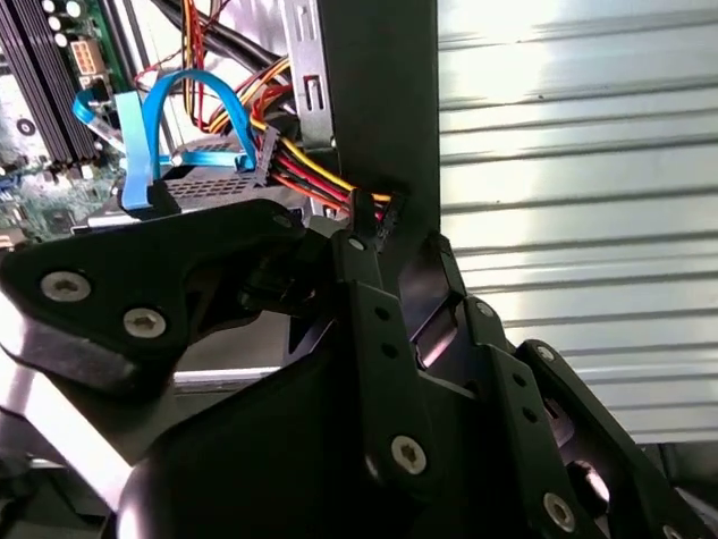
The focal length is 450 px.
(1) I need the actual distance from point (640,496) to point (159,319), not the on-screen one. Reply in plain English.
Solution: I'd say 3.6 inches.
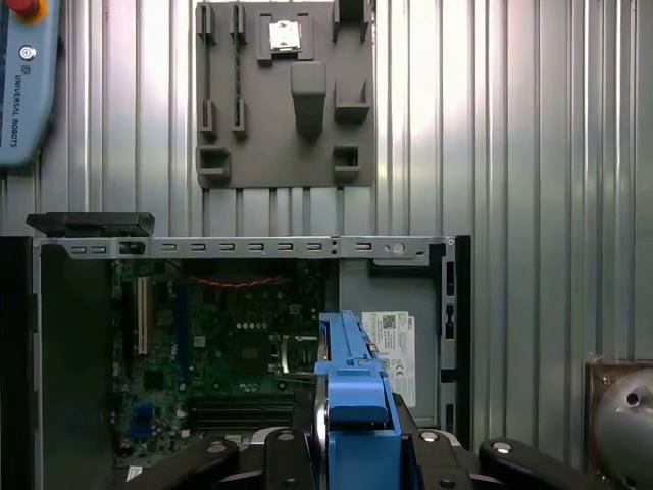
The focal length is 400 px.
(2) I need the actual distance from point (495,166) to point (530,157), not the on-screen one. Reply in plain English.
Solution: I'd say 1.8 inches.
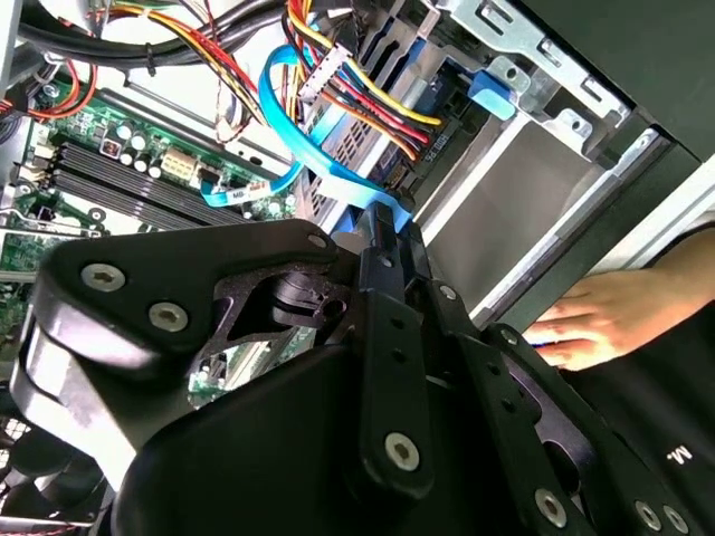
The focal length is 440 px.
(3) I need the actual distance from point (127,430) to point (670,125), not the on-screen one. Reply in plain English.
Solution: I'd say 7.3 inches.
